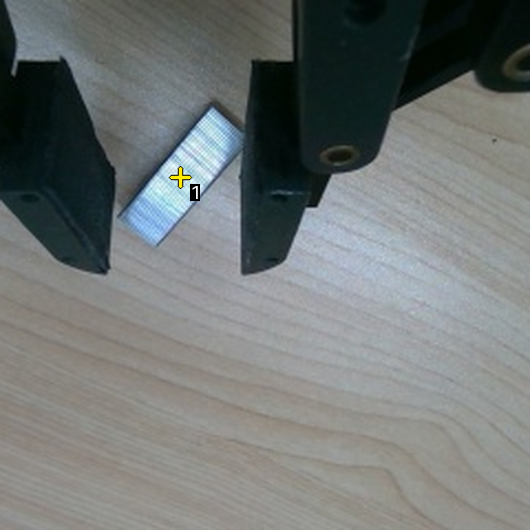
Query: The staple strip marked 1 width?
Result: roughly 0.5in
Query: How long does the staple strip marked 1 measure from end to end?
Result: roughly 1.4in
